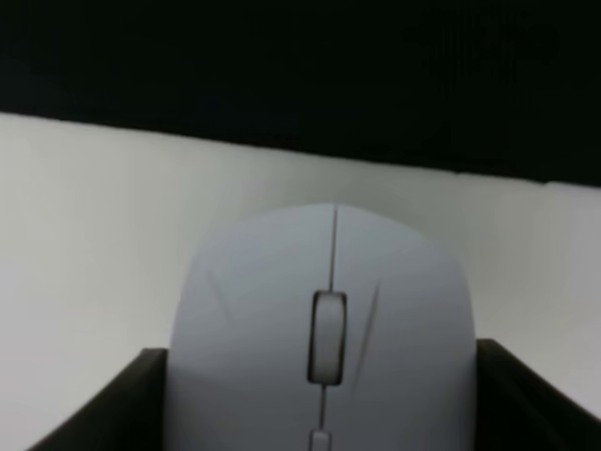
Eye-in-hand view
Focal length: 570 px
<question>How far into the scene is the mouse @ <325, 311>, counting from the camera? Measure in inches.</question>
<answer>4.0</answer>
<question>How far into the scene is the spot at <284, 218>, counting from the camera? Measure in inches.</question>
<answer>4.3</answer>
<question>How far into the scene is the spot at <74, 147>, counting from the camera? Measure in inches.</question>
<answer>6.8</answer>
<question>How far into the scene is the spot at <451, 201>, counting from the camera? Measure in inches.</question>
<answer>6.9</answer>
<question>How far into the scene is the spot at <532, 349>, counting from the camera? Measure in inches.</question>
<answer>7.3</answer>
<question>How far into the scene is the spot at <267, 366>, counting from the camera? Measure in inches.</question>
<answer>4.0</answer>
